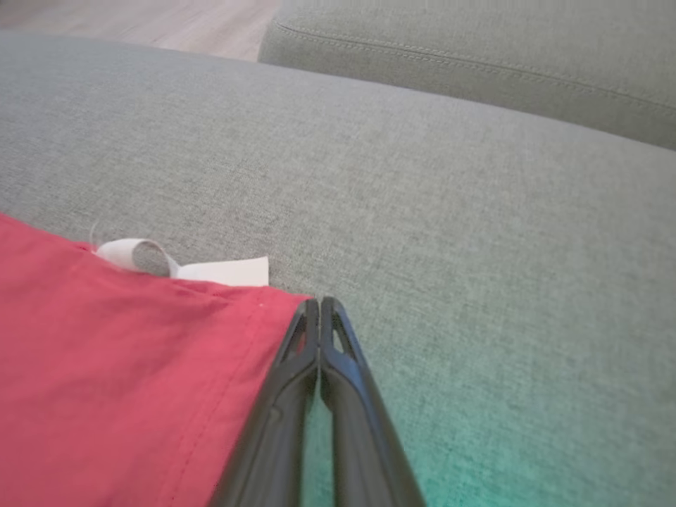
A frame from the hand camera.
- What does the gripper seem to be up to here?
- It seems to be gripping or about to grip the corner of a piece of red fabric.
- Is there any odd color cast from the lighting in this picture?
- Yes, a teal-green tint spreads over the lower right part of the image.
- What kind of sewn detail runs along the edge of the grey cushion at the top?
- Stitching
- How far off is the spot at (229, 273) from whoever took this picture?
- 12.5 cm
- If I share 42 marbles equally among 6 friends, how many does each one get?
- Each friend gets 7 marbles.
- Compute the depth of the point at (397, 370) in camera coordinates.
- 10.6 cm
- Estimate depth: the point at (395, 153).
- 17.7 cm
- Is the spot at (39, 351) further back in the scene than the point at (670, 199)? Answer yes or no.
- No
